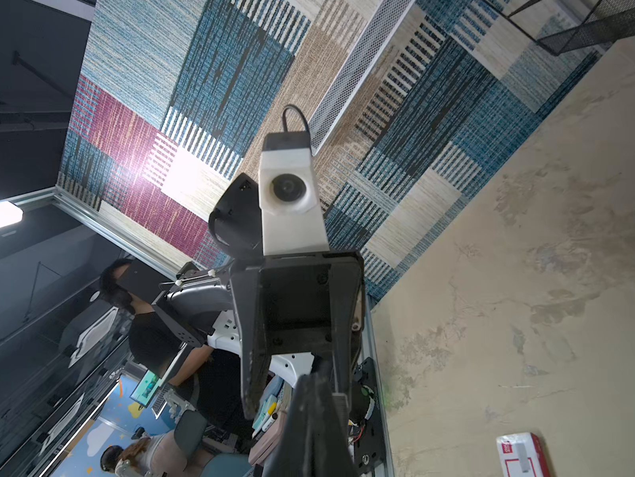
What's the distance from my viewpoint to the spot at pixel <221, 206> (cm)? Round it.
26
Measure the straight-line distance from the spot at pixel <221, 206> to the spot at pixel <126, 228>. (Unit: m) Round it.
0.72
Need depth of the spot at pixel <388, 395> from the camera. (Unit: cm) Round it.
51
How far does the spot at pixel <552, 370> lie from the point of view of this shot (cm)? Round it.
31
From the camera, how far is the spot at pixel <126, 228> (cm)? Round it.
79
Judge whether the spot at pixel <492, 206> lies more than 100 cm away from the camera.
no
